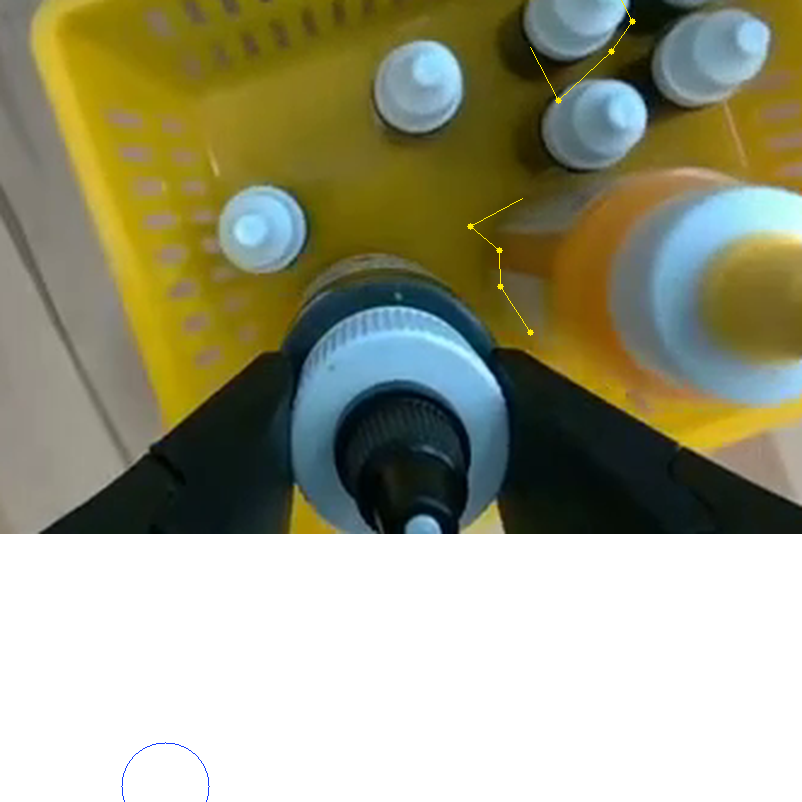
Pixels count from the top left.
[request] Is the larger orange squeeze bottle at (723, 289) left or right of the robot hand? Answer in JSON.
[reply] {"result": "right"}
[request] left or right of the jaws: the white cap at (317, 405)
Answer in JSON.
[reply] {"result": "left"}
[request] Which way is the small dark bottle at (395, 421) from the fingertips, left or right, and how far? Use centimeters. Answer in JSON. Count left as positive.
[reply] {"left_cm": 0.4}
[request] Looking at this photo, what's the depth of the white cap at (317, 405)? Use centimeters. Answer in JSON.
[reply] {"result_cm": 9.2}
